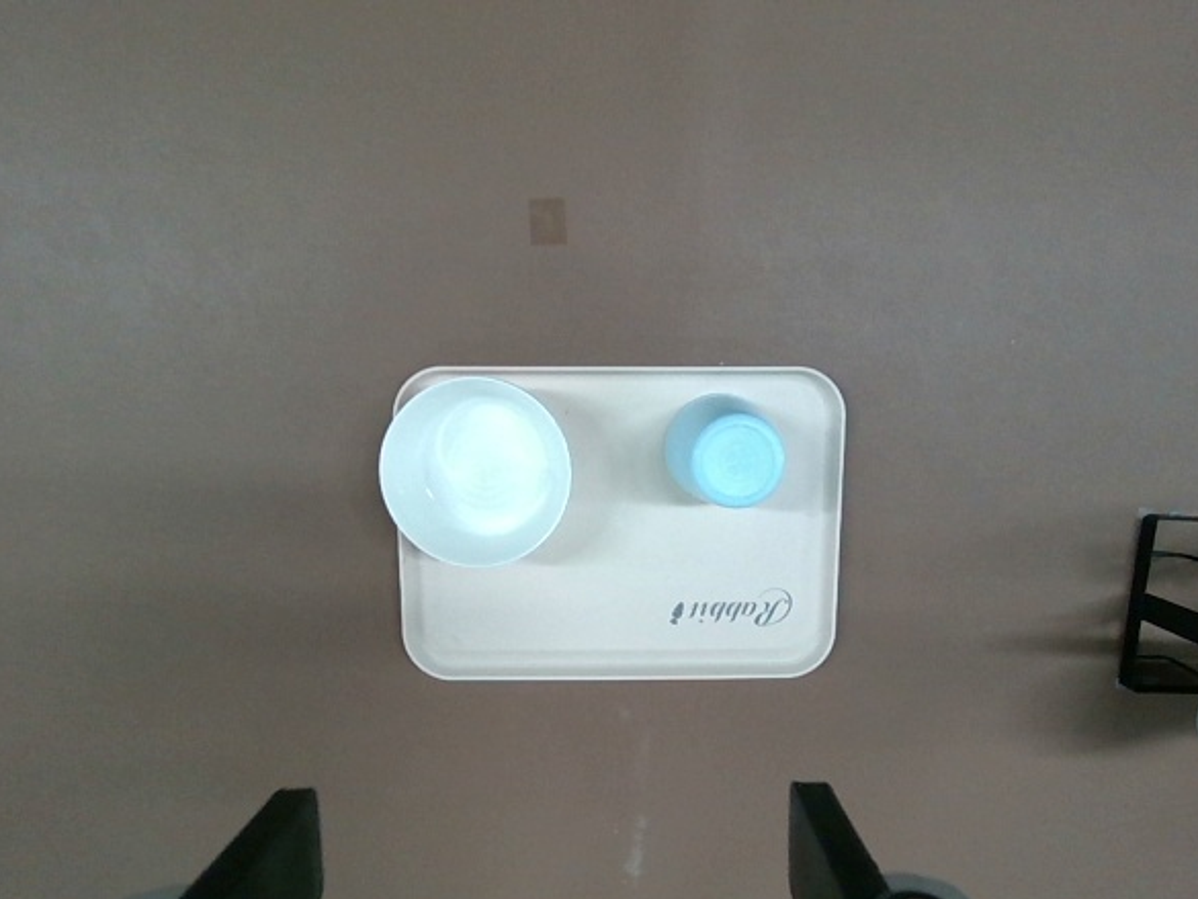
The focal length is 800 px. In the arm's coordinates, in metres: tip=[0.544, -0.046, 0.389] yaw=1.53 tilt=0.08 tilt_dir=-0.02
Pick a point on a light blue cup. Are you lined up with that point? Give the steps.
Light blue cup: pixel (721, 449)
Spot straight below the gripper: (592, 492)
Gap right in the picture ≈ 0.076 m
Gap up in the picture ≈ 0.039 m
Picture right, in the arm's axes = (cos(yaw), sin(yaw)) = (cos(1.53), sin(1.53)) = (0.041, 0.999)
Picture up, in the arm's axes = (-sin(yaw), cos(yaw)) = (-0.999, 0.041)
Move = gap right · picture right + gap up · picture up = 0.076 · (0.041, 0.999) + 0.039 · (-0.999, 0.041) = (-0.036, 0.078) m
Target = tip + move = (0.544, -0.046) + (-0.036, 0.078) = (0.508, 0.032) m
Length of the move = √((-0.036)² + 0.078²) = 0.086 m
Lined up (within 0.02 m)? 0.086 ≥ 0.02, so no
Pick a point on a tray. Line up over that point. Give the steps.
Tray: pixel (654, 584)
Spot straight below the gripper: (592, 492)
Gap right in the picture ≈ 0.042 m
Gap up in the picture ≈ -0.066 m
Picture right, in the arm's axes = (cos(yaw), sin(yaw)) = (cos(1.53), sin(1.53)) = (0.041, 0.999)
Picture up, in the arm's axes = (-sin(yaw), cos(yaw)) = (-0.999, 0.041)
Move = gap right · picture right + gap up · picture up = 0.042 · (0.041, 0.999) + (-0.066) · (-0.999, 0.041) = (0.068, 0.039) m
Target = tip + move = (0.544, -0.046) + (0.068, 0.039) = (0.612, -0.007) m
Length of the move = √(0.068² + 0.039²) = 0.078 m
Lined up to begin with (within 0.02 m)? 0.078 ≥ 0.02, so no
